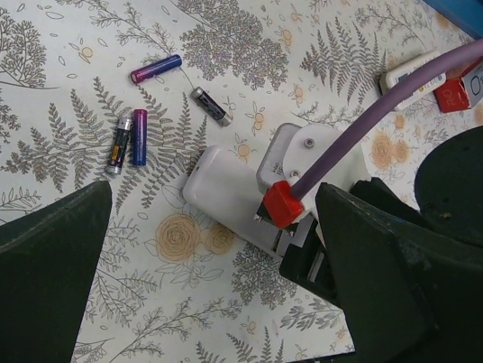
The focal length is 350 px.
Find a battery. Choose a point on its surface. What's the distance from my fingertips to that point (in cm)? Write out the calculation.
Where the fingertips would meet: at (214, 192), depth ≈ 14.9 cm
Battery: at (123, 128), depth ≈ 26.1 cm
Forward = object depth - fingertip depth = 26.1 - 14.9 = 11.2 cm
Right of the fingertips ≈ -6.8 cm
Down from the fingertips ≈ -3.3 cm
Distance = √(forward² + right² + down²) = √(11.2² + (-6.8)² + (-3.3)²) = 13.5 cm
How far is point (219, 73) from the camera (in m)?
0.317
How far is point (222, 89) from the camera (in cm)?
31.8
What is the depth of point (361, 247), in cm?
10.5
